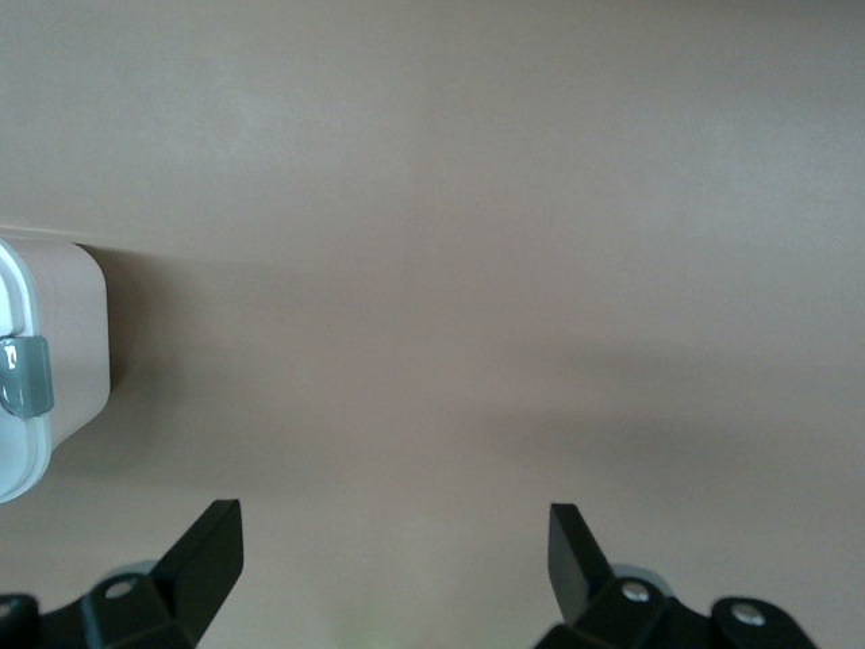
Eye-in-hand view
fingertip distance (the lid seen at x=25, y=365) (cm) ... 40
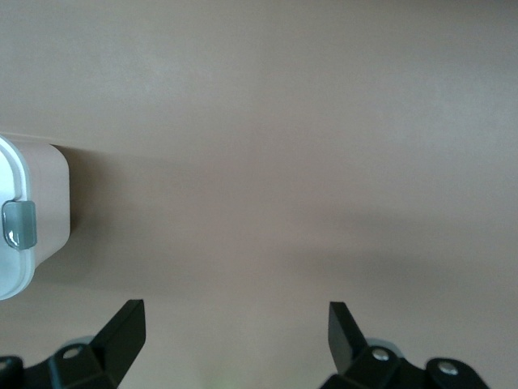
fingertip distance (the lid seen at x=17, y=207) (cm) ... 40
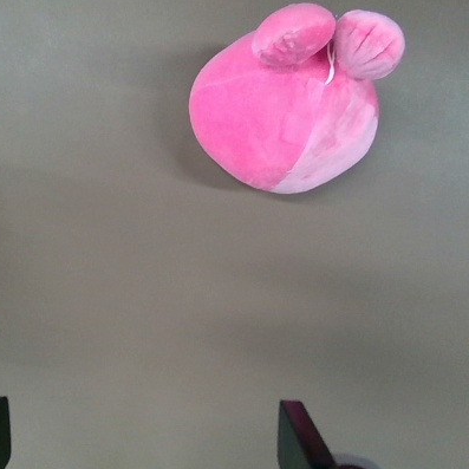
fingertip distance (the plush seen at x=285, y=102) (cm) ... 30
